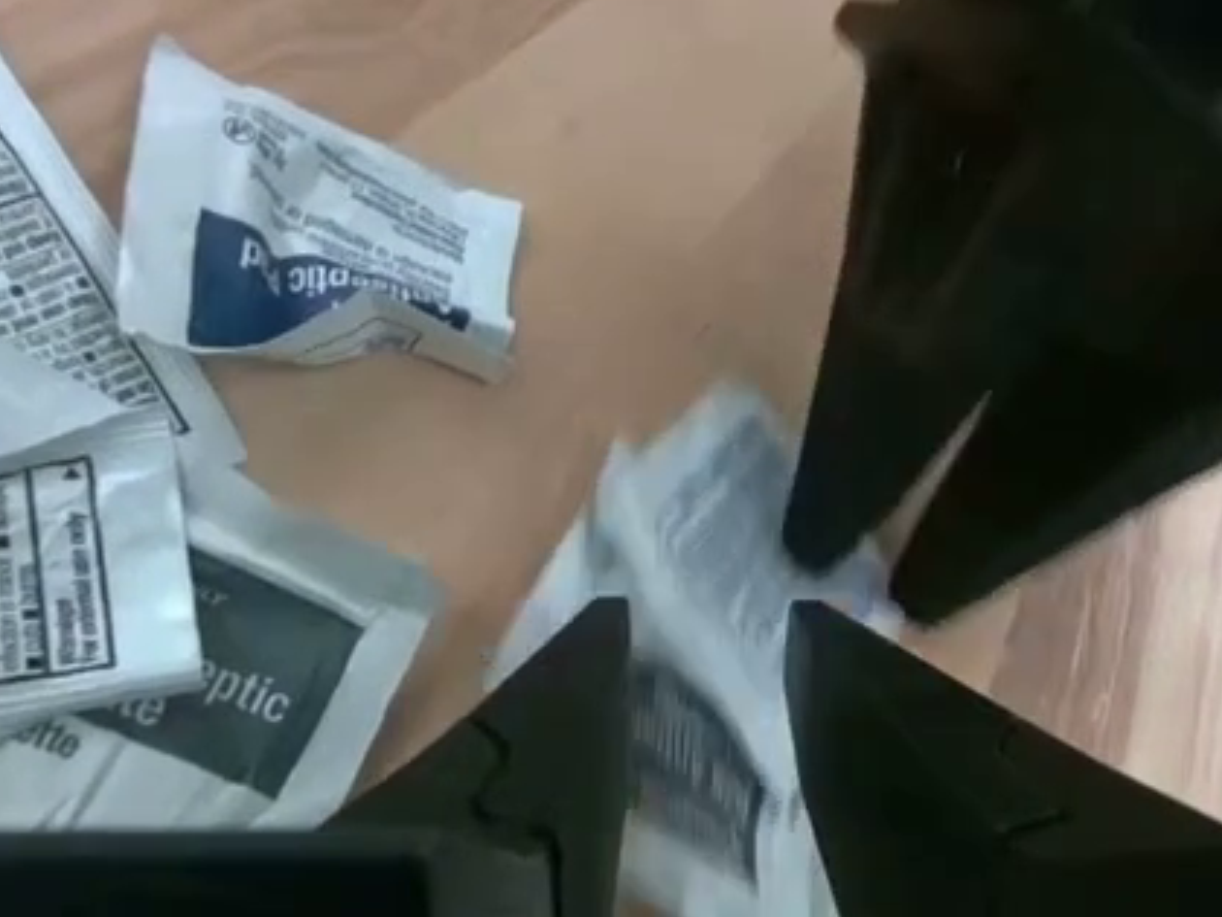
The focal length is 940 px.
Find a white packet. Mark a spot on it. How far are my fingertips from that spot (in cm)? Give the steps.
Where the fingertips would meet: pixel (711, 636), depth ≈ 10.9 cm
White packet: pixel (312, 254), depth ≈ 11.0 cm
Ahead = object depth − fingertip depth = 11.0 − 10.9 = 0.1 cm
Right of the fingertips ≈ -4.6 cm
Down from the fingertips ≈ -4.4 cm
Distance = √(ahead² + right² + down²) = √(0.1² + (-4.6)² + (-4.4)²) = 6.4 cm
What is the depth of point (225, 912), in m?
0.035
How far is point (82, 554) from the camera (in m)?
0.088
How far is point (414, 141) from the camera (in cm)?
13.1
